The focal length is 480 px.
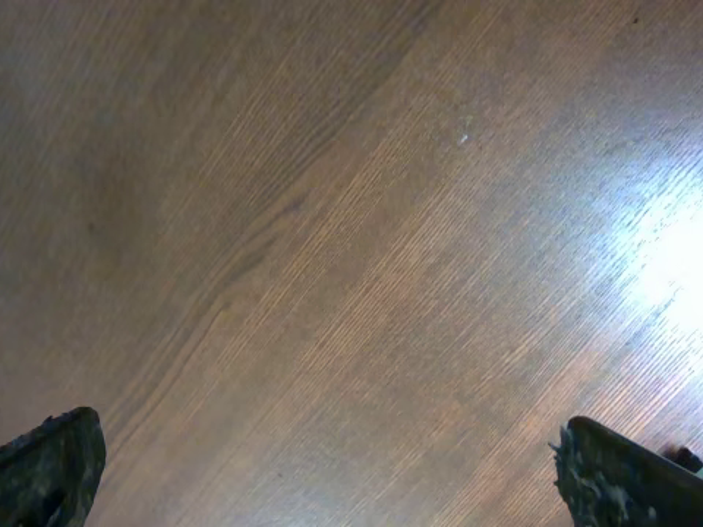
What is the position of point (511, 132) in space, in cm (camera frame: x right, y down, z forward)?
(10.5, -8.6, 31.4)

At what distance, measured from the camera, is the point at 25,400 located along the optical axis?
1.255 ft

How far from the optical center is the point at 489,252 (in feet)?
1.08

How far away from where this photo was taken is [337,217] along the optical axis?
334 mm

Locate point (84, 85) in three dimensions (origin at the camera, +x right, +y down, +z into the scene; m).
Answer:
(-0.193, -0.129, 0.335)

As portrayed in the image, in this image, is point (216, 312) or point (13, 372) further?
point (13, 372)

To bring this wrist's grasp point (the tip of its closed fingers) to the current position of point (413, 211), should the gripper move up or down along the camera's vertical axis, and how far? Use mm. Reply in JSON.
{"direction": "up", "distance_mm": 70}

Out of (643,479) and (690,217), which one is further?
(690,217)

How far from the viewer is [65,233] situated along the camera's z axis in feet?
1.16

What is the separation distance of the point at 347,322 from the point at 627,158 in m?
0.21

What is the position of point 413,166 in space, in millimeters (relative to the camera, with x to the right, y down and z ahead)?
(42, -66, 323)

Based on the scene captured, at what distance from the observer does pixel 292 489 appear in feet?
1.22

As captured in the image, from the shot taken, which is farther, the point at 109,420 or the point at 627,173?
the point at 109,420

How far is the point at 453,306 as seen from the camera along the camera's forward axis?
0.34 m

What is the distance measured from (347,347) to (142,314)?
16.0 centimetres

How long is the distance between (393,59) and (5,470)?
0.31m

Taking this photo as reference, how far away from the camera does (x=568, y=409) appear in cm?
34.2

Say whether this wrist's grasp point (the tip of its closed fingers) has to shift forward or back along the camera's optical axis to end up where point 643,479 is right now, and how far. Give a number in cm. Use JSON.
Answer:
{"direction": "back", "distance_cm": 2.3}

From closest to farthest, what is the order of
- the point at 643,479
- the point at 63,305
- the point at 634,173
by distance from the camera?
the point at 643,479
the point at 634,173
the point at 63,305

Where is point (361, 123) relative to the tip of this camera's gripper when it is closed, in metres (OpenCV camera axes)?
(0.010, -0.129, 0.227)

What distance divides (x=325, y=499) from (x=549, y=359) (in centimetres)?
20.2

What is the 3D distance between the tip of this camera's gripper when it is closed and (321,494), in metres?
0.31

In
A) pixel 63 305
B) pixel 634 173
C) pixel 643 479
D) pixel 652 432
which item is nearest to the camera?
pixel 643 479

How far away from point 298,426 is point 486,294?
173mm

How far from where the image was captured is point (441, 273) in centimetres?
33.4

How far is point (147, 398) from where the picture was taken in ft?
1.22

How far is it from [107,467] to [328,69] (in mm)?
360
